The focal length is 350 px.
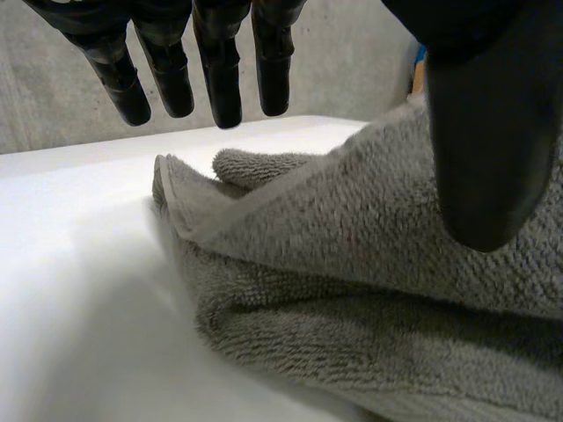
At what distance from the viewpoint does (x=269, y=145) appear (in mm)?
574

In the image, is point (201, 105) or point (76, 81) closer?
point (76, 81)

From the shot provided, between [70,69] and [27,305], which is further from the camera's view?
[70,69]

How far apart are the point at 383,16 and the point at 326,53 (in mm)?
265

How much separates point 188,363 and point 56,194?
0.275m

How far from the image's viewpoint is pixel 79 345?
15.0cm

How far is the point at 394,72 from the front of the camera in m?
1.163

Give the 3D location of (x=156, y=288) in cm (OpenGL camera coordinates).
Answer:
(-6.9, -4.1, -18.9)

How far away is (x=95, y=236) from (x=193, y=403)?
168 millimetres

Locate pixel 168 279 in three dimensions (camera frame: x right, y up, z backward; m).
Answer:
(-0.065, -0.037, -0.197)

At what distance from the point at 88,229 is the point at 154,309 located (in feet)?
0.406

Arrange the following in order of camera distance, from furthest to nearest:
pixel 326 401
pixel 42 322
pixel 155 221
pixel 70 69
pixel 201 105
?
pixel 201 105
pixel 70 69
pixel 155 221
pixel 42 322
pixel 326 401

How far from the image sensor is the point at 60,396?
0.418ft

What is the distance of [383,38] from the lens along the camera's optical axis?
3.497 feet

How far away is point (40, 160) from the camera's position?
468 millimetres

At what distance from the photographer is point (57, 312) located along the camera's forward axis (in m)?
0.169

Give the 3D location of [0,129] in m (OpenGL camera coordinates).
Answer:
(-0.413, 0.123, -0.501)

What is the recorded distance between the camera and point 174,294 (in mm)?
185

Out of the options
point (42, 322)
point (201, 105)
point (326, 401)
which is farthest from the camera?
point (201, 105)

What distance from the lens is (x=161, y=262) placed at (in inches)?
8.45

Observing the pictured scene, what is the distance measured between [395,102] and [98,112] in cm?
99.1

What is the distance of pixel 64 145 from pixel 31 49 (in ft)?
0.467

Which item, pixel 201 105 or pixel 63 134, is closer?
pixel 63 134
